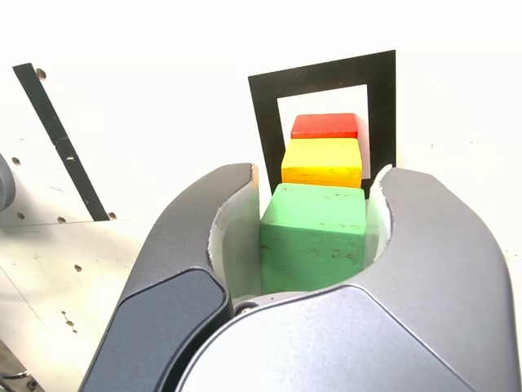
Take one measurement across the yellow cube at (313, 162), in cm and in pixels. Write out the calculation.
Physical size ≈ 4.0 cm
Edge pixels: (282, 162), (361, 162)
Size in the image = 361 - 282 = 79 px
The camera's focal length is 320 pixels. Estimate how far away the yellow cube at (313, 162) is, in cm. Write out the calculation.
Distance from the camera = focal length × physical size / size in the image = 320 × 4.0 / 79 = 16.2 cm
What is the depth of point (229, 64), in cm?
22.3
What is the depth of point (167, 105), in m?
0.247
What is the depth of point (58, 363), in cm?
49.5
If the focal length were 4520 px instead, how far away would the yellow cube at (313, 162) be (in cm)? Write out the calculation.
Distance from the camera = focal length × physical size / size in the image = 4520 × 4.0 / 79 = 228.9 cm
